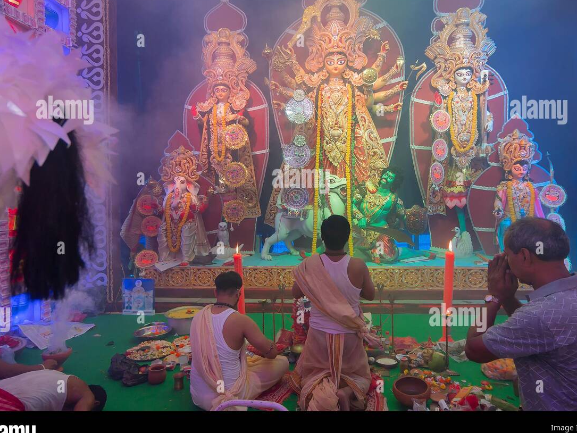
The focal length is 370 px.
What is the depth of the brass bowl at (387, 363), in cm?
322.3
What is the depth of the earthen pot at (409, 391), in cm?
268.4
